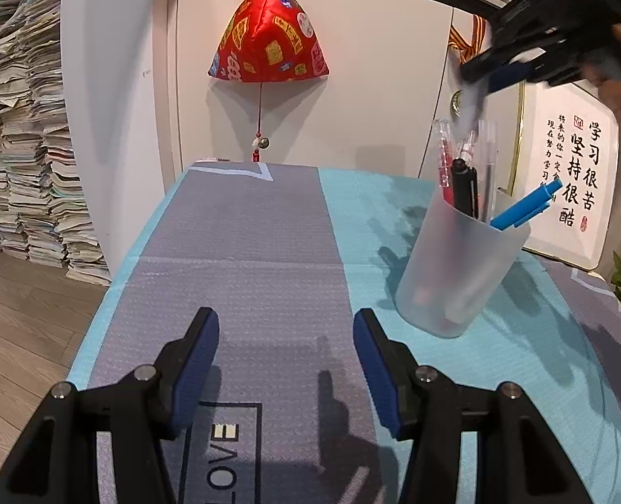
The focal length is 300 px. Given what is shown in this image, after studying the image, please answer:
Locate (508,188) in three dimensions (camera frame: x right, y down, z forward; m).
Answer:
(0.238, -0.072, 0.297)

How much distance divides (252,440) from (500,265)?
0.559ft

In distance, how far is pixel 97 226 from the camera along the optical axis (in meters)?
0.617

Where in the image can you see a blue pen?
[529, 207]

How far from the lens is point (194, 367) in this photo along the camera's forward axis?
7.8cm

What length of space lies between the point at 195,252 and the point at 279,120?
40.4 cm

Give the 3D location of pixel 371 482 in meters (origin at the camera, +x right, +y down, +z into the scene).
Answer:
(0.033, 0.119, 0.120)

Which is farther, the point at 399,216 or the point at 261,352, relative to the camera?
the point at 399,216

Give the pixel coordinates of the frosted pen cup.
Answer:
(461, 271)

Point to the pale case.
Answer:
[469, 106]

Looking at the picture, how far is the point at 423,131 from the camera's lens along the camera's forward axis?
561 mm

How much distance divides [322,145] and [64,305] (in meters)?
0.908

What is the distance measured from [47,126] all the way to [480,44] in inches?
41.05

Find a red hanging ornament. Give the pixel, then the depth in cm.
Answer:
(269, 35), 32.0 cm

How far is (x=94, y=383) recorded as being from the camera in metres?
0.133

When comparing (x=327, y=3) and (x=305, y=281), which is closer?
(x=305, y=281)

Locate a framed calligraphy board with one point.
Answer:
(578, 172)

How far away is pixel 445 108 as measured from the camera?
527mm

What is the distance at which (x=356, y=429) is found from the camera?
144 millimetres

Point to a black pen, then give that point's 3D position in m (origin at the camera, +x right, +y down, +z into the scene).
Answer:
(463,185), at (0.079, -0.033, 0.138)

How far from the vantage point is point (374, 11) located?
40.7 cm

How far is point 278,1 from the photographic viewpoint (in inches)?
13.28
